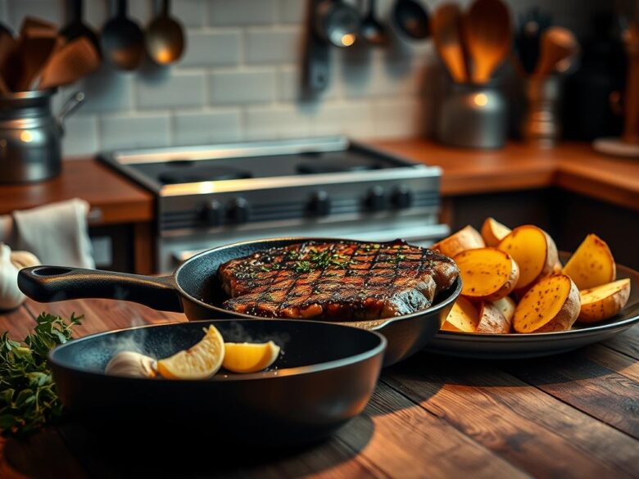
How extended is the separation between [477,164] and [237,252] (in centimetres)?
172

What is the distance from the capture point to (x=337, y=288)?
114 centimetres

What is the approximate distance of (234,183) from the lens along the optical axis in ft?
8.29

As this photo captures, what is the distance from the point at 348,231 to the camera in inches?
107

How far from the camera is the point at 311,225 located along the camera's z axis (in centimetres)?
265

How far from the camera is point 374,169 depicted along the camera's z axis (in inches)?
111

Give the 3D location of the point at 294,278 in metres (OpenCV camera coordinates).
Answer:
(-0.03, 0.05, 1.19)

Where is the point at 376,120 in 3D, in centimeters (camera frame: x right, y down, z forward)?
(19, -40, 332)

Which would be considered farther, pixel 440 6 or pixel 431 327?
pixel 440 6

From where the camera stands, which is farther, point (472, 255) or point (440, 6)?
point (440, 6)

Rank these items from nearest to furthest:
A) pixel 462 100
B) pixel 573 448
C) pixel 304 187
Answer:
pixel 573 448 → pixel 304 187 → pixel 462 100

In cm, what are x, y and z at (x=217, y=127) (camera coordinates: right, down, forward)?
(-32, -35, 309)

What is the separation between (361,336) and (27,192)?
1663 millimetres

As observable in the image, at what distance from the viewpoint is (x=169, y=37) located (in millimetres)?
2904

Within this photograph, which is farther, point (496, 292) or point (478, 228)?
point (478, 228)

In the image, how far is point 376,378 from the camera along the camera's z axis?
98 cm

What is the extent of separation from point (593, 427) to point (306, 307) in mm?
337

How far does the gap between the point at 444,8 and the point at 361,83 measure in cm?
37

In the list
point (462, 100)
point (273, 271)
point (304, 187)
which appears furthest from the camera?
point (462, 100)

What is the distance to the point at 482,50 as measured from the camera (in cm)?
313

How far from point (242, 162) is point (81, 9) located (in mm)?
627

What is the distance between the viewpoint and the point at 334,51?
321cm

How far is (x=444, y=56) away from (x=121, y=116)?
3.41 ft
